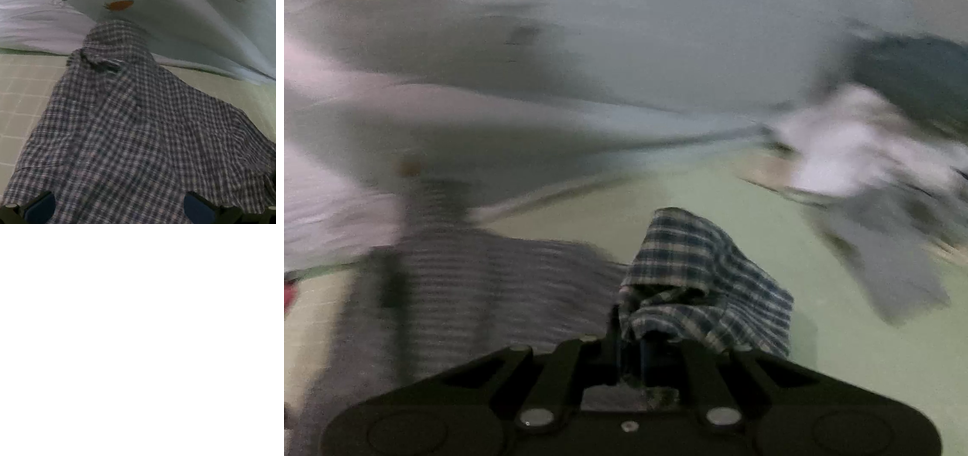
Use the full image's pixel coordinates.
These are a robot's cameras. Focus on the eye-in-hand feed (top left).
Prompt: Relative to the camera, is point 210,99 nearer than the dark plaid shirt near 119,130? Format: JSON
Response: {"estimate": false}

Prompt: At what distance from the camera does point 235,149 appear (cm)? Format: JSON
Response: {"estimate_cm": 32.8}

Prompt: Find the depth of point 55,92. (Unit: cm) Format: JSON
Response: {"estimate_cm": 29.9}

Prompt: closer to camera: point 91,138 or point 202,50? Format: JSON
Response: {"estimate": "point 91,138"}

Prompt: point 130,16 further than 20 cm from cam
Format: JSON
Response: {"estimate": true}

